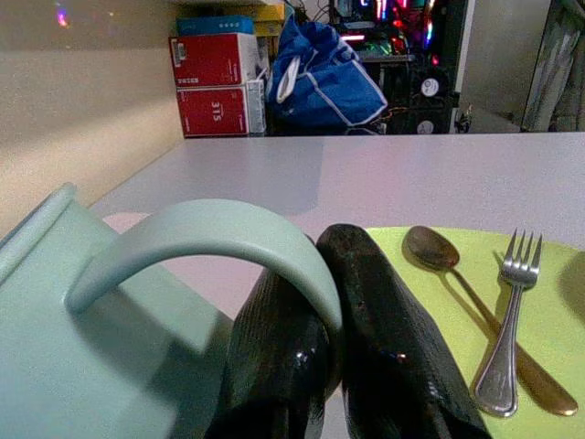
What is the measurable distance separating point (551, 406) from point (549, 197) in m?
0.330

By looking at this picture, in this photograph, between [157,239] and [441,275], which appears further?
[441,275]

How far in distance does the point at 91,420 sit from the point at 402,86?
1116 millimetres

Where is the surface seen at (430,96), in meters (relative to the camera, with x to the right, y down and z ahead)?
(0.390, -0.337, 1.037)

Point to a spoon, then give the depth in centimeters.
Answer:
(457, 275), 28.2 centimeters

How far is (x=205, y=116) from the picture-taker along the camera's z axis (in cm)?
86.0

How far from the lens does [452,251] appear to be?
12.09 inches

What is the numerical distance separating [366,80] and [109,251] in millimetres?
902

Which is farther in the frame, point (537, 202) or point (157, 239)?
point (537, 202)

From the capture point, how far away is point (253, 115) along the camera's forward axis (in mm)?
857

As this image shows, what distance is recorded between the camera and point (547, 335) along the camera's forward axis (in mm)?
222

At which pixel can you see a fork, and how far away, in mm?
(507, 330), 220 mm

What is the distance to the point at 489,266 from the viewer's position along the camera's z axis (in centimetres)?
28.5

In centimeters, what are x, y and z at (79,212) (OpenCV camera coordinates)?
(-4.9, -0.1, 8.4)

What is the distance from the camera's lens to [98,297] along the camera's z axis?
0.224 feet

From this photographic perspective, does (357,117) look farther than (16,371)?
Yes

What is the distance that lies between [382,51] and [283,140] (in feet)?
2.427

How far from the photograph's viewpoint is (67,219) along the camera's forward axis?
0.080 m

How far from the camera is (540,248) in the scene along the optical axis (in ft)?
0.942

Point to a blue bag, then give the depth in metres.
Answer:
(324, 69), 0.866 metres
